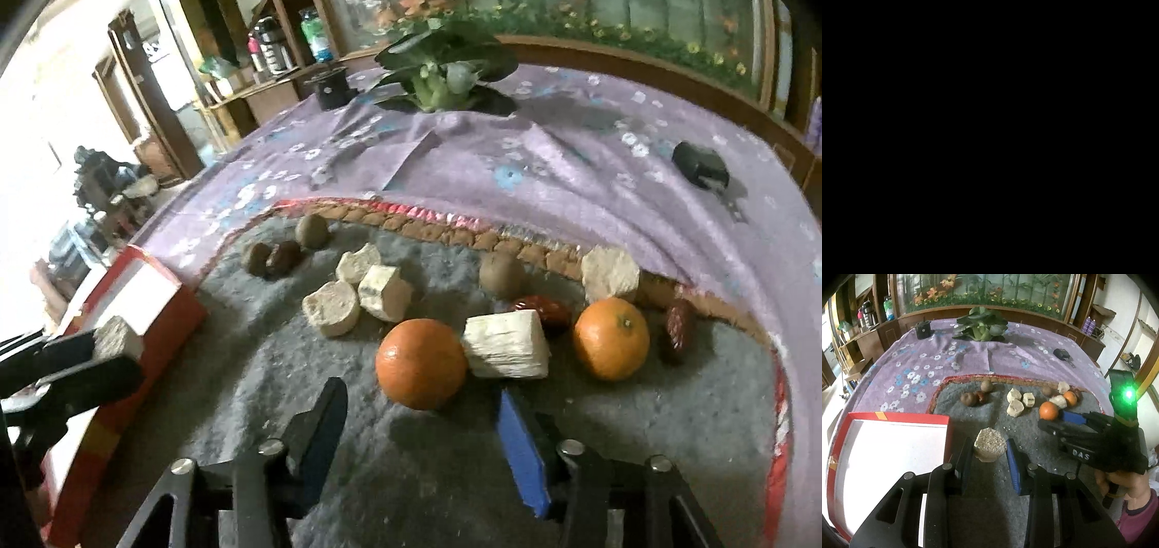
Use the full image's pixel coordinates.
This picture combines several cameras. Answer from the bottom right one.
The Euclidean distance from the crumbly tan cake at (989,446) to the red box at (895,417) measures 16.5 cm.
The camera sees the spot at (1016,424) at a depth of 20.6 cm.
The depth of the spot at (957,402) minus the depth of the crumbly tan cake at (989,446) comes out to 11.1 cm.
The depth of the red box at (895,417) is 17.1 cm.
